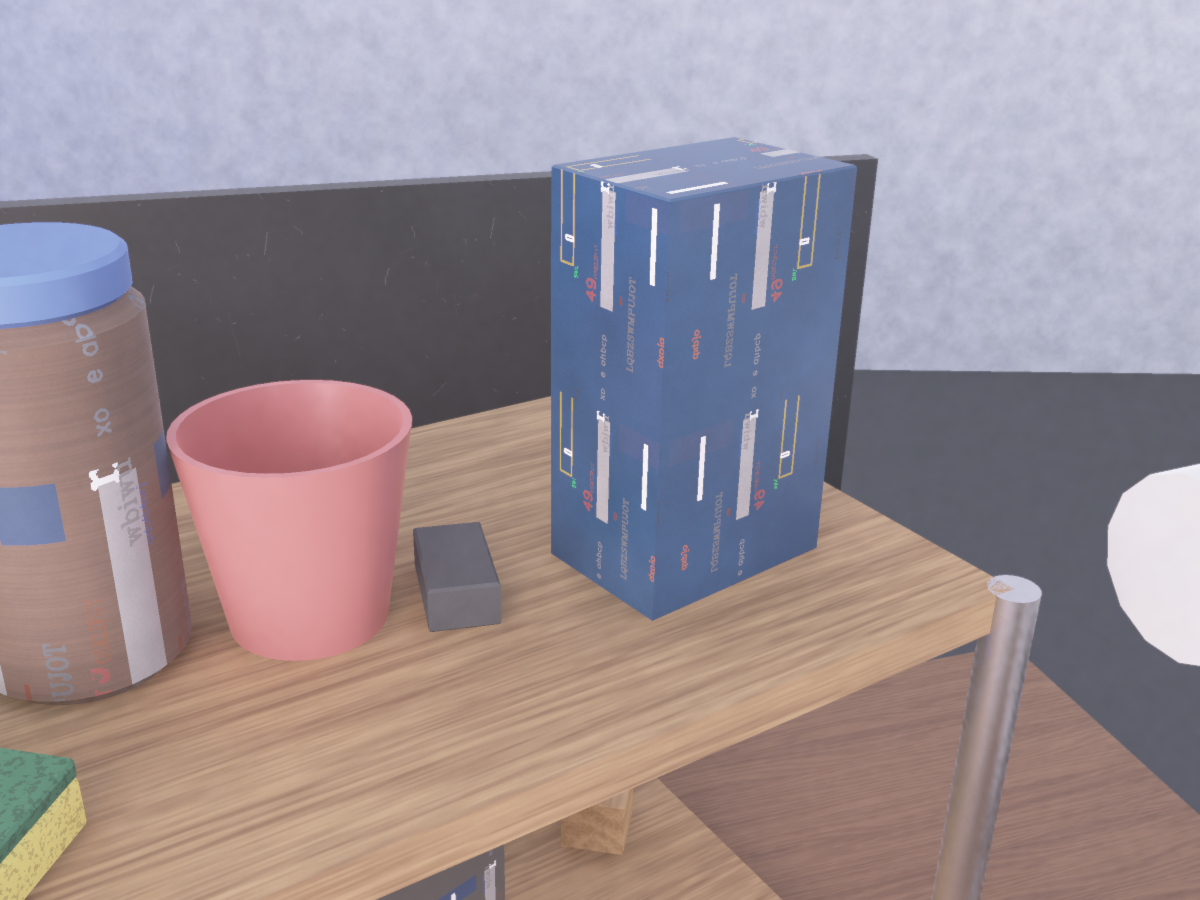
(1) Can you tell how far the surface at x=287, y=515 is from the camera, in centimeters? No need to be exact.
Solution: Around 40 centimetres
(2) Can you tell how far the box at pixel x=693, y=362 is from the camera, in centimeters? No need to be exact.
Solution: Around 43 centimetres
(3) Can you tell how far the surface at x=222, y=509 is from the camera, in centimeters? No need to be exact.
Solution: Around 40 centimetres
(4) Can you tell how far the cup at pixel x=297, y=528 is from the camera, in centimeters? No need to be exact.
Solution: Around 40 centimetres
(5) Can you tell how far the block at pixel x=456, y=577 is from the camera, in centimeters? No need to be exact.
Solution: Around 45 centimetres
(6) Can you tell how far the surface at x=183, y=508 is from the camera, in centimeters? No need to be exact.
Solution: Around 54 centimetres
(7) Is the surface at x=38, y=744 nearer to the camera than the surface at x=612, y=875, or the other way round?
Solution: The surface at x=38, y=744
